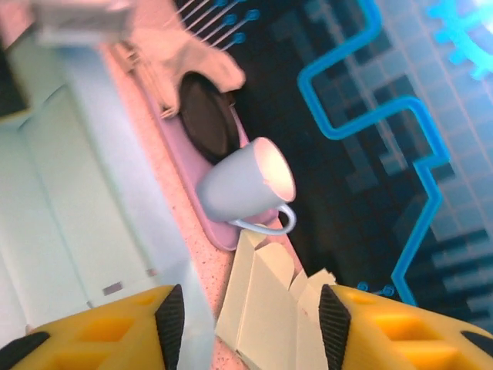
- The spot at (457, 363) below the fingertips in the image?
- Yes.
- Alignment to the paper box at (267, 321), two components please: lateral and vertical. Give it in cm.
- Slide 2 cm right and 26 cm down.
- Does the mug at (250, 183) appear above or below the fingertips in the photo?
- In the photo, the mug at (250, 183) is above the fingertips.
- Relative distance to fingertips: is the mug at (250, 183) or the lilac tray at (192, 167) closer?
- The mug — that one's closer.
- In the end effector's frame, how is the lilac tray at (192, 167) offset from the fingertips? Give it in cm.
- Shift 8 cm left, 8 cm down and 30 cm forward.
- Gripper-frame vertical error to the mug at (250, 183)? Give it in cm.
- For the arm to point straight at the mug at (250, 183), its up/down shift in the end effector's frame is 7 cm down.
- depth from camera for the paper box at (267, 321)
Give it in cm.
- 39 cm.
